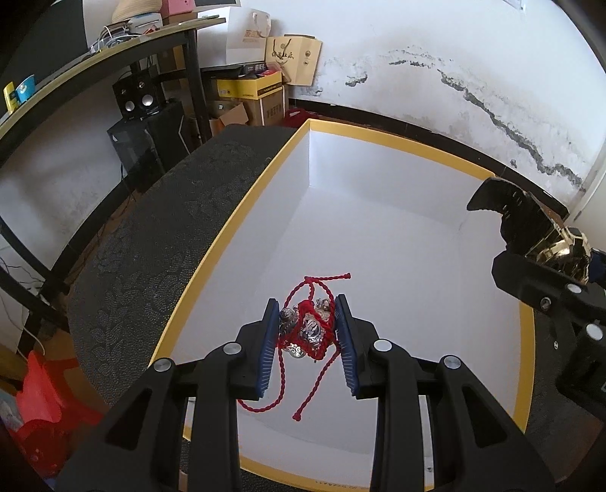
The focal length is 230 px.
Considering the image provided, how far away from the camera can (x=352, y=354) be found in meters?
0.08

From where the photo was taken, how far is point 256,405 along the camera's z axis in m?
0.17

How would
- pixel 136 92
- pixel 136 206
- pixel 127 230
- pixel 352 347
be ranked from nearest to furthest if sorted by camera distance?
pixel 352 347 → pixel 127 230 → pixel 136 206 → pixel 136 92

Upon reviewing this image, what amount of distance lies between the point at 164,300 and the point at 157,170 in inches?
34.30

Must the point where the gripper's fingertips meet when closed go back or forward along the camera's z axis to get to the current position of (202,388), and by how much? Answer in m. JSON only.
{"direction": "back", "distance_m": 0.075}

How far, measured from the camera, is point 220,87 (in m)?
1.01

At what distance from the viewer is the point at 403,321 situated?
0.709 ft

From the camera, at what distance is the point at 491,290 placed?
0.18 metres

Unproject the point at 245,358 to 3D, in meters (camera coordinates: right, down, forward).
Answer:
(-0.021, 0.041, 0.075)

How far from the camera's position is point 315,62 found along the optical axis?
1101 millimetres

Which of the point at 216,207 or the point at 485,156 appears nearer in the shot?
the point at 216,207

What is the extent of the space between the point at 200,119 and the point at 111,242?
673 mm

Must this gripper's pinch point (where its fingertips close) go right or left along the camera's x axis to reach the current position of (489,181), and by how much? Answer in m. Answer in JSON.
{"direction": "right", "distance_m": 0.087}

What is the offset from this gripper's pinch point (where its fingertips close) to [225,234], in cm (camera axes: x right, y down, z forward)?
(-5.3, -4.2, 2.1)

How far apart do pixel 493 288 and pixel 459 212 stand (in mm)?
131

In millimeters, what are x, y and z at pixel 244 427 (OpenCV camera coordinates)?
(-53, 163, 155)

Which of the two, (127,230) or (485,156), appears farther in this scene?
(485,156)

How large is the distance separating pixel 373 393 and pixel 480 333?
0.19 metres

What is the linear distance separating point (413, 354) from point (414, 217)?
7.23 inches

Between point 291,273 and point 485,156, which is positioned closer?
point 291,273

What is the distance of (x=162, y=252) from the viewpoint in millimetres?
264

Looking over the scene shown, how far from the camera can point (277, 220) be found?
0.799ft

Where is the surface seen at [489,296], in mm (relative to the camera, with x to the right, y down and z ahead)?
(188, 52, 176)

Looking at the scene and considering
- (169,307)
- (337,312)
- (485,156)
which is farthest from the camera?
(485,156)

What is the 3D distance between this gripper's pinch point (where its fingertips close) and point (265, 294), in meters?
0.11

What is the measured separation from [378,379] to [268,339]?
0.151 feet

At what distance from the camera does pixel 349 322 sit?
94 millimetres
